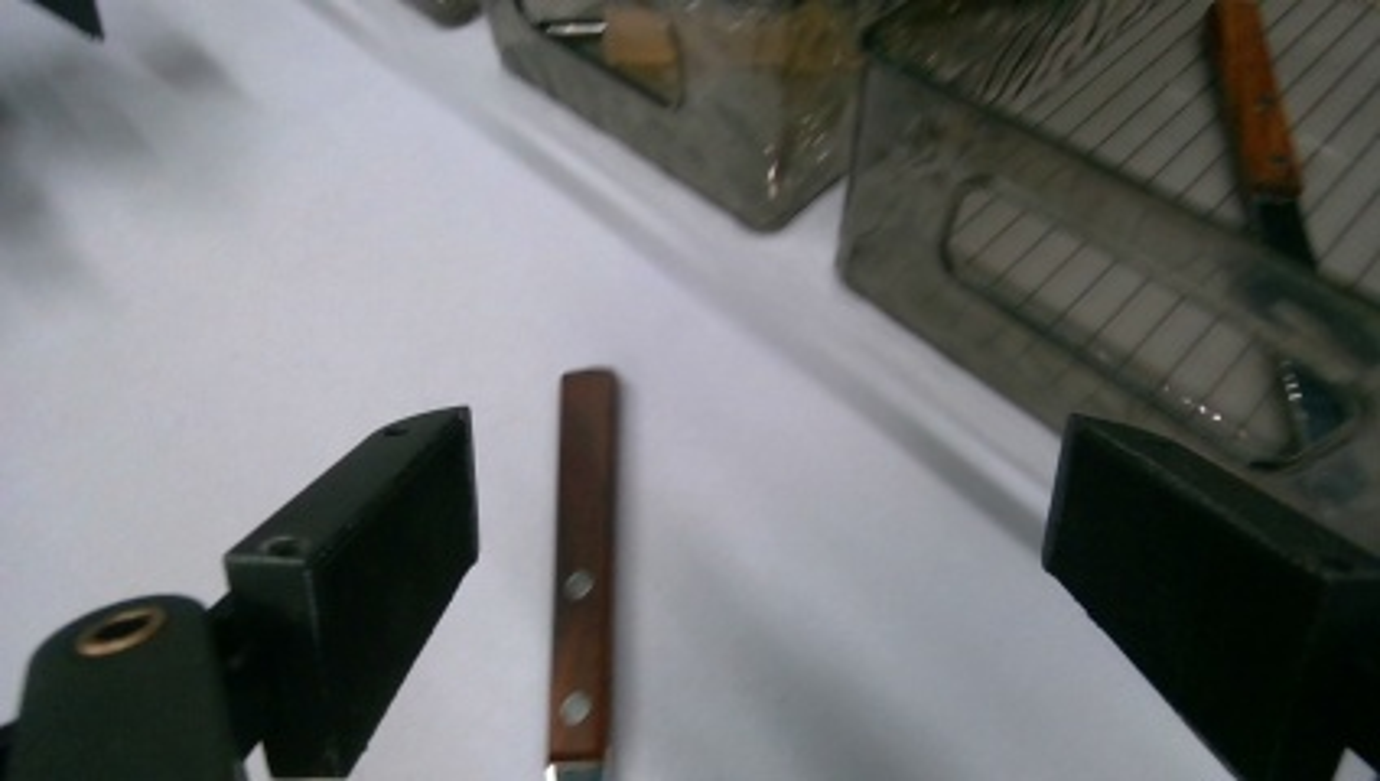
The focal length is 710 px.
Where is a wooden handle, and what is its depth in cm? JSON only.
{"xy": [587, 486], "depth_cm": 17.4}
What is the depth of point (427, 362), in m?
0.21
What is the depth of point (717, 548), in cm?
17.3
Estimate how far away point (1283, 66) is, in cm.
24.8
